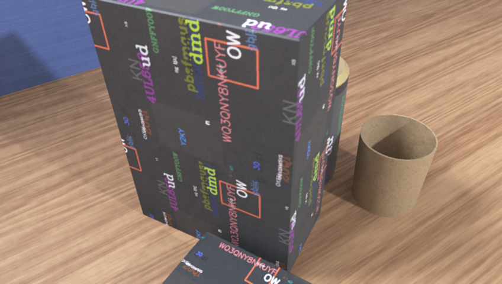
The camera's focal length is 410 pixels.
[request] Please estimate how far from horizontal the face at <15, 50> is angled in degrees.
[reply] 90 degrees
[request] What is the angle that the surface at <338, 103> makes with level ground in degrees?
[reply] 90 degrees
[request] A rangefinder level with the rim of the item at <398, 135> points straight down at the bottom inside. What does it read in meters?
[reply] 0.06 meters
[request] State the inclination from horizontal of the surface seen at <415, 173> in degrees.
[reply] 88 degrees
